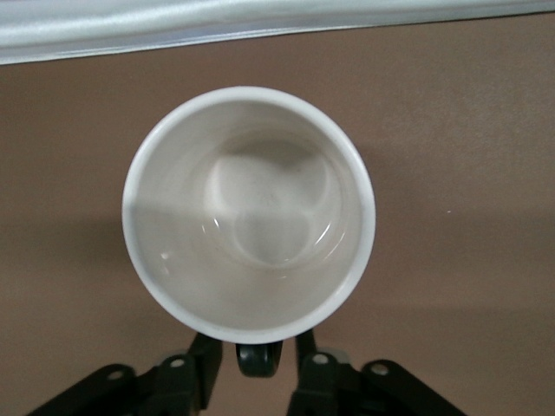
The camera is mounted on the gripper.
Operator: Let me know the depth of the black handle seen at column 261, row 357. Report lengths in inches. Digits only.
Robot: 5.4
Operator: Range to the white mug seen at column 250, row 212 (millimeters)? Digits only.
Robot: 200
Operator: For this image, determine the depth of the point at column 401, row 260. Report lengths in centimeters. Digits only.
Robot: 19.9
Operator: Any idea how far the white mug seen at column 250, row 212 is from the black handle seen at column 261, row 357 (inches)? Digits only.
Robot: 3.4
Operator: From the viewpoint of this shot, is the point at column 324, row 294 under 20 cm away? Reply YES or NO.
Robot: YES
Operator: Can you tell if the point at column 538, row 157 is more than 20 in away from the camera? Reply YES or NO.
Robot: NO
